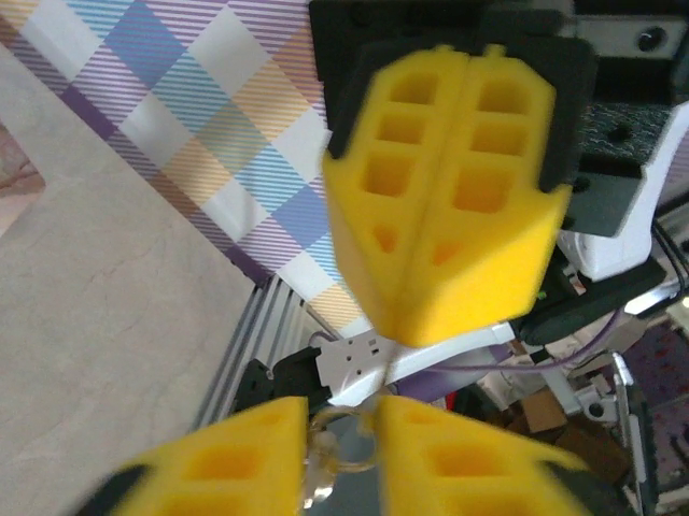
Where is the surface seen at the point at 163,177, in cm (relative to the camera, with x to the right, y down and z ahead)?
(-29.7, -13.9, 71.5)

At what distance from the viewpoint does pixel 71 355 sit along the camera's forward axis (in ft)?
1.33

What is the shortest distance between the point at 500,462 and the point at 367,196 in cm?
5.2

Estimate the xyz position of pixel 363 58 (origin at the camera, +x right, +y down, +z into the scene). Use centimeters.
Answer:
(0.6, -4.8, 10.1)

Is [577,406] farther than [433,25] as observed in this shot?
Yes

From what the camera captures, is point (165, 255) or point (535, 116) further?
point (165, 255)

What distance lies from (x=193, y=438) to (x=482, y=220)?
64mm

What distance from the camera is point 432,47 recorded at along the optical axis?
0.10 meters

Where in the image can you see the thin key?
(384, 371)

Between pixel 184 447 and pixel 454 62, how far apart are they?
94mm

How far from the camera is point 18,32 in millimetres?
618

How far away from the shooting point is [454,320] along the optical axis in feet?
0.27

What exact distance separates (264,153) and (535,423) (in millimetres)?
2942

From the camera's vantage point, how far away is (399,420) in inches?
3.04

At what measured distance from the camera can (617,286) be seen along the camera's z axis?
0.35 metres

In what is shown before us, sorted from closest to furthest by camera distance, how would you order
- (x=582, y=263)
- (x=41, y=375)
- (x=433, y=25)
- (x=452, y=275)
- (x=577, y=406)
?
(x=452, y=275) → (x=433, y=25) → (x=582, y=263) → (x=41, y=375) → (x=577, y=406)

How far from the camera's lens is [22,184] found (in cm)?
36.6

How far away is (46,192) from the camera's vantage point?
485 millimetres
